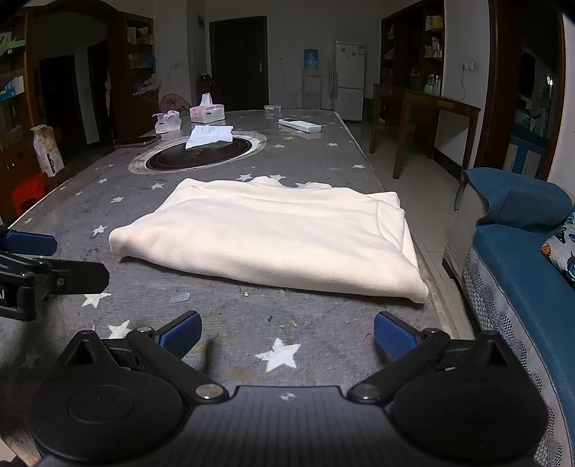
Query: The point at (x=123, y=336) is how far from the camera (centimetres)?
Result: about 16 centimetres
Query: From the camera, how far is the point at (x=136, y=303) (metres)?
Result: about 0.19 metres
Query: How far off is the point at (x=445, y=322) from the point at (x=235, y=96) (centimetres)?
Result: about 513 centimetres
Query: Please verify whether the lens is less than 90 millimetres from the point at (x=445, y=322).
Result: no
